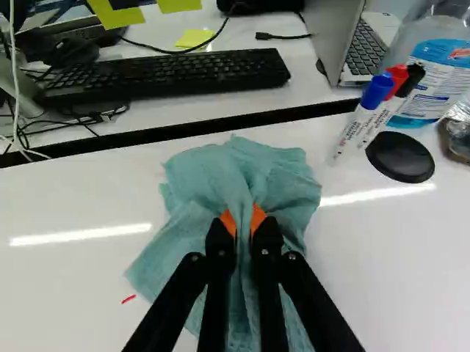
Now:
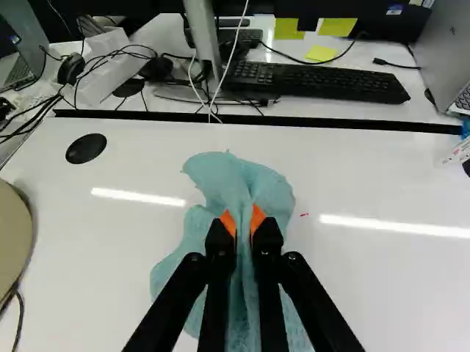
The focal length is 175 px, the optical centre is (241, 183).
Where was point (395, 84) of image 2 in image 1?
[274, 61]
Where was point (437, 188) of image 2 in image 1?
[328, 198]
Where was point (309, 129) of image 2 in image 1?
[159, 144]
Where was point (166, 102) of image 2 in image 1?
out of view
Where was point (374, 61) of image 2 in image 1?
[256, 37]
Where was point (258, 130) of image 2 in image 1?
[84, 162]
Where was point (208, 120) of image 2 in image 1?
[28, 159]
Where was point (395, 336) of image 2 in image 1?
out of view
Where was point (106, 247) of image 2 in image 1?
out of view
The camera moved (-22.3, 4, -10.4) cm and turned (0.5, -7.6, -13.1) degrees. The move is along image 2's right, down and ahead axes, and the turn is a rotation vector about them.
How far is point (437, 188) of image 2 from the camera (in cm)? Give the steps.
In image 1: (328, 198)
Lens distortion: too large to triangulate
Estimated depth ≈ 30.6 cm
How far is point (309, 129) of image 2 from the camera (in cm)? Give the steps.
In image 1: (159, 144)
Lens distortion: small
Corrected for the turn = (159, 144) rotated by (-0.5, 7.6, 13.1) degrees = (196, 133)
Shift in x = 196 − 309 = -113 px
Pixels from centre = 196 − 241 = -45 px
Depth = (focal length × move right − pixels from centre × move ahead) / shift = (175 × (-22.3) − (-45) × (-10.4)) / (-113) = (-3902.5 − 468) / (-113) = -4370.5 / (-113) = 38.7 cm
